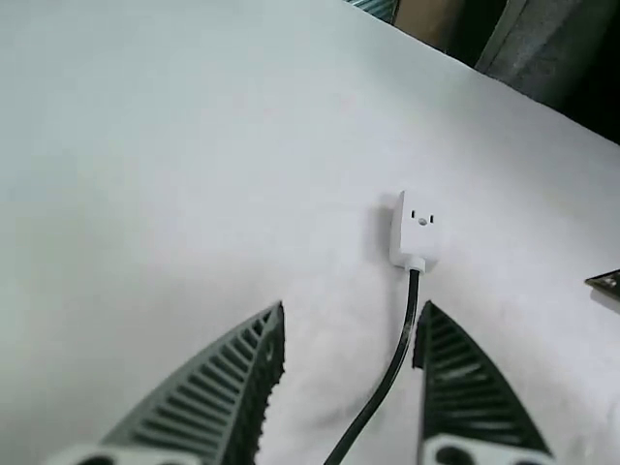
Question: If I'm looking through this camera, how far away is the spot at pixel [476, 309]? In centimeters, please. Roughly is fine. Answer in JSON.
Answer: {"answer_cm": 24}

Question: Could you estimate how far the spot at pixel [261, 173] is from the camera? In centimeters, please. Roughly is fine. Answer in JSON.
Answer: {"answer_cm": 26}

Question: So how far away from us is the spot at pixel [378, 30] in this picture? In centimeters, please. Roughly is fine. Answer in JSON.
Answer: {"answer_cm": 36}

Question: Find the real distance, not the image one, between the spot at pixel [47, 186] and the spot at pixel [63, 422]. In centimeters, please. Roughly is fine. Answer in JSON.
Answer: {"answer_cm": 12}

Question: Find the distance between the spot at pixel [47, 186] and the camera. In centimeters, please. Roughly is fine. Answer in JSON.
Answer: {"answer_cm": 23}

